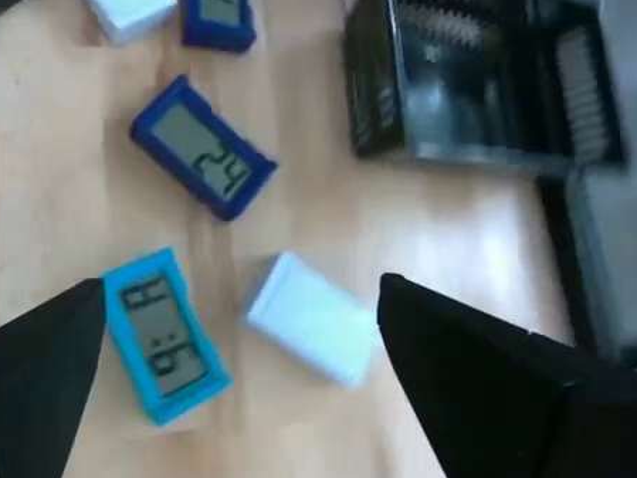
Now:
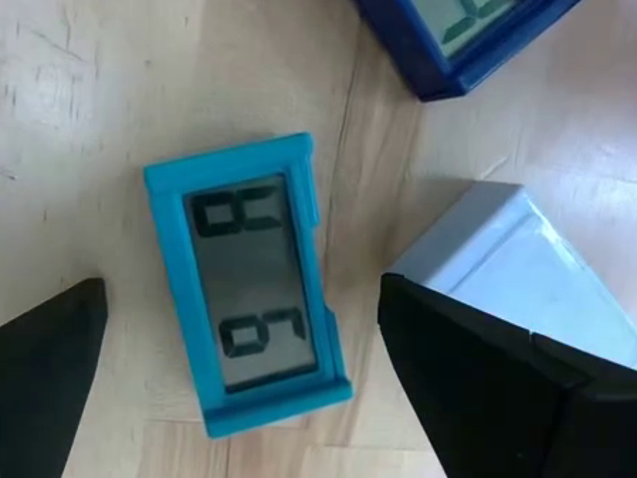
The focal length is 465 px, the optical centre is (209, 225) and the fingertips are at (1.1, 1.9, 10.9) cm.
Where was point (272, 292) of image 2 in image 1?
[172, 335]
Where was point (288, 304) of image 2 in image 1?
[182, 340]
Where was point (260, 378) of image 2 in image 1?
[178, 387]
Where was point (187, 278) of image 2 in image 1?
[126, 335]
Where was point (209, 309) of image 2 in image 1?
[141, 351]
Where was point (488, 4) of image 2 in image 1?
[240, 174]
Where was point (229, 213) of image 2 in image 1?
[140, 296]
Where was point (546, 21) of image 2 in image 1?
[266, 178]
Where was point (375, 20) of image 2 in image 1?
[192, 189]
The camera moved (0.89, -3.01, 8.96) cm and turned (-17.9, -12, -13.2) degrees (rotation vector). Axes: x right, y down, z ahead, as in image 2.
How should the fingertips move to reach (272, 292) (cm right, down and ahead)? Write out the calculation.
In image 1: (172, 335)
Lens distortion: small
Corrected for the turn = (172, 335) rotated by (17.9, 12, 13.2) degrees = (262, 189)
Shift in y = 189 - 292 = -103 px
Pixels from centre = 189 - 225 = -36 px
Depth = (focal length * move down - pixels from centre * move ahead) / shift = (465 * (-3.01) - (-36) * 8.96) / (-103) = (-1399.65 - (-322.56)) / (-103) = -1077.09 / (-103) = 10.5 cm
Right of the camera = (x - centre x) * depth / focal length = (272 - 209) * 10.5 / 465 = 1.4 cm
Down from the camera = (y - centre y) * depth / focal length = (292 - 225) * 10.5 / 465 = 1.5 cm
From the fingertips = (right, down, depth) - fingertips = (1.4, 1.5, 10.5) - (1.1, 1.9, 10.9) = (0.3, -0.4, -0.4) cm
Between the fingers? yes
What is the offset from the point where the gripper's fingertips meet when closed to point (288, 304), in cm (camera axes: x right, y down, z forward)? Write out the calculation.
In image 1: (182, 340)
Lens distortion: small
Corrected for the turn = (182, 340) rotated by (17.9, 12, 13.2) degrees = (271, 196)
Shift in y = 196 - 304 = -108 px
Pixels from centre = 196 - 225 = -29 px
Depth = (focal length * move down - pixels from centre * move ahead) / shift = (465 * (-3.01) - (-29) * 8.96) / (-108) = (-1399.65 - (-259.84)) / (-108) = -1139.81 / (-108) = 10.6 cm
Right of the camera = (x - centre x) * depth / focal length = (288 - 209) * 10.6 / 465 = 1.8 cm
Down from the camera = (y - centre y) * depth / focal length = (304 - 225) * 10.6 / 465 = 1.8 cm
From the fingertips = (right, down, depth) - fingertips = (1.8, 1.8, 10.6) - (1.1, 1.9, 10.9) = (0.7, -0.1, -0.3) cm
Between the fingers? yes
